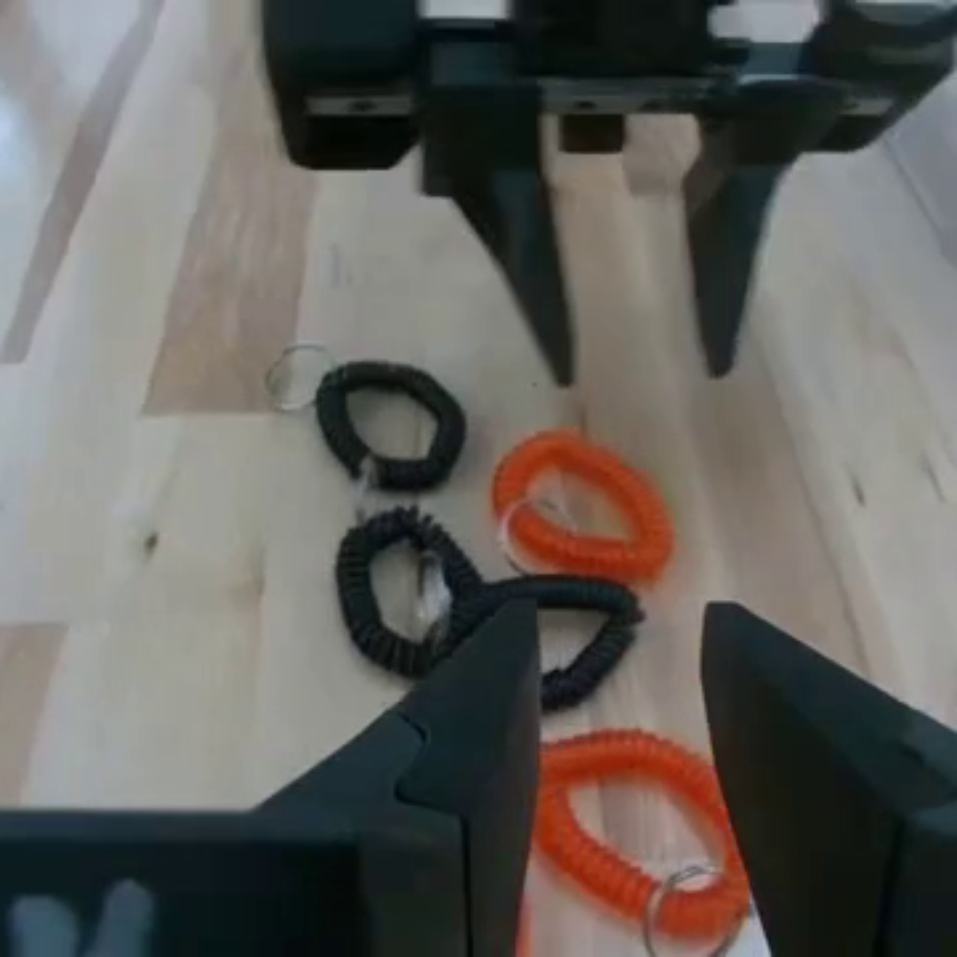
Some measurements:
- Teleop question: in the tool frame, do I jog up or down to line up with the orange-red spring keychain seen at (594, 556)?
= Down.
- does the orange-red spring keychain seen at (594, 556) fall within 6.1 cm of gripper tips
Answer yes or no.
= No.
